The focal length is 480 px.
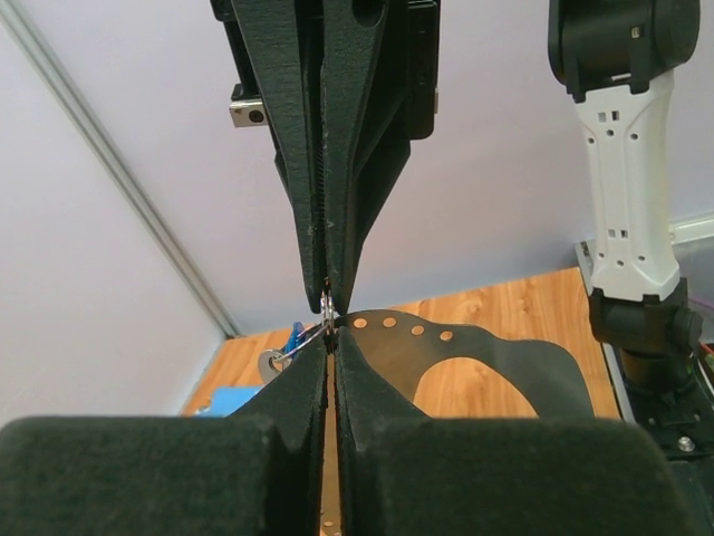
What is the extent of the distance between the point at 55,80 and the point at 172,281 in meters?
0.416

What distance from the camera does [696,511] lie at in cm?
43.0

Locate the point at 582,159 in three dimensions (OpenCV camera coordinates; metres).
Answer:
(0.336, -0.162, 0.732)

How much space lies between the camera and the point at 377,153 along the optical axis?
16.9 centimetres

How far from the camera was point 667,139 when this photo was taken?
692 mm

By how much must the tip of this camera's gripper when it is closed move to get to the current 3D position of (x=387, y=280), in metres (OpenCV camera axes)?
(0.065, 0.005, 0.776)

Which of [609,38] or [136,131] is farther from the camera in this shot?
[136,131]

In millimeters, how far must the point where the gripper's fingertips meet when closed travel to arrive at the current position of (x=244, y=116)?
94

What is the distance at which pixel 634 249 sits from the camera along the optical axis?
0.439 meters

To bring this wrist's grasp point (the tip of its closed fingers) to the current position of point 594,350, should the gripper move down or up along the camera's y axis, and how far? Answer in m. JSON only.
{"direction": "down", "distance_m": 0.085}

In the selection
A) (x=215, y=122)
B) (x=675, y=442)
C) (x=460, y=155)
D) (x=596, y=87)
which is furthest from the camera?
(x=215, y=122)

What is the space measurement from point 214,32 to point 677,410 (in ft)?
2.574

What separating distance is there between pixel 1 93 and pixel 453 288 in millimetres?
823

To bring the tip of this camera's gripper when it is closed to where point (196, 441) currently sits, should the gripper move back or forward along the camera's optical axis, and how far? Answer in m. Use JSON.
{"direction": "back", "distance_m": 0.116}

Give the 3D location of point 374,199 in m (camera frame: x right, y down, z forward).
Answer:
(0.006, -0.023, 0.163)

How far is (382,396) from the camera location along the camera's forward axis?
9.1cm

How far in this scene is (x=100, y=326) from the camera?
79.8 cm

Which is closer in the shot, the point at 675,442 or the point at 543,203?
the point at 675,442

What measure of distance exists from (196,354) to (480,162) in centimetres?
66.6

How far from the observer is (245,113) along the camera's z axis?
0.605ft

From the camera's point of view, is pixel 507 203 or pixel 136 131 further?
pixel 136 131

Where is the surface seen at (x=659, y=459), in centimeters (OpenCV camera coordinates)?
(2.1, 1.3, 3.4)

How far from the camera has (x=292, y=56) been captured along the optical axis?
0.126 meters

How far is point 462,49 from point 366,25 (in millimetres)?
624

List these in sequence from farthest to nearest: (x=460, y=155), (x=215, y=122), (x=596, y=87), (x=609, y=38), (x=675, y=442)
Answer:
1. (x=215, y=122)
2. (x=460, y=155)
3. (x=675, y=442)
4. (x=596, y=87)
5. (x=609, y=38)

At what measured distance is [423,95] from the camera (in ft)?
0.565

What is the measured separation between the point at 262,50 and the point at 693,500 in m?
0.524
